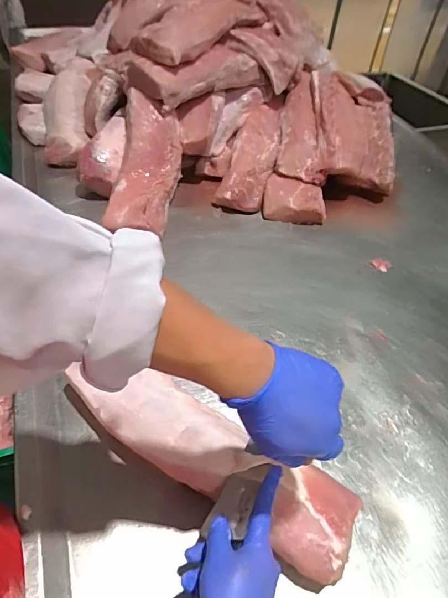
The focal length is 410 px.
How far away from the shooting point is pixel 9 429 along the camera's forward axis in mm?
1050

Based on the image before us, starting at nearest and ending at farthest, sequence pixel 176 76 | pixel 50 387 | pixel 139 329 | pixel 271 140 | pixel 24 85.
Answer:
pixel 139 329, pixel 50 387, pixel 176 76, pixel 271 140, pixel 24 85

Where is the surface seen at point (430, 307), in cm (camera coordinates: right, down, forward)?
(39.7, 1.6, 78.3)

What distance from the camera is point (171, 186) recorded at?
908mm

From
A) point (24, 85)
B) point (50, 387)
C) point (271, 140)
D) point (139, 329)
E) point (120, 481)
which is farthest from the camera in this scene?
point (24, 85)

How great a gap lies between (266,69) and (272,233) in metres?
0.42

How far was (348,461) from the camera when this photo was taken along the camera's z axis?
56.1 centimetres

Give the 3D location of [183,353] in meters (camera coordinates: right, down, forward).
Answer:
(-0.030, 0.040, 0.300)

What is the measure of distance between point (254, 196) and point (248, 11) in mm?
558

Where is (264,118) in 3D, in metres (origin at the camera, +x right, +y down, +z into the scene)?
(0.106, -0.470, 1.063)

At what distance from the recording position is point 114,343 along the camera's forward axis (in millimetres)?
276

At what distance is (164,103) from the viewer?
0.88 m

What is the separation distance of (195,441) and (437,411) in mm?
383

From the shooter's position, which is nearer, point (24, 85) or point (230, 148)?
point (230, 148)

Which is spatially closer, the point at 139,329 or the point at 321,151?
the point at 139,329

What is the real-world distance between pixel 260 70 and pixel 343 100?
221 mm

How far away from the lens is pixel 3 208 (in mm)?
245

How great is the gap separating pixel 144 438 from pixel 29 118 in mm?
956

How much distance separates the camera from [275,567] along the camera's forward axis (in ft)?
1.30

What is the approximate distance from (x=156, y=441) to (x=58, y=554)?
156mm

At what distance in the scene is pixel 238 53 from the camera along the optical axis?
0.99 metres

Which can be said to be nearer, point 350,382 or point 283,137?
point 350,382

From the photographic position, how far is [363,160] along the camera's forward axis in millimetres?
974
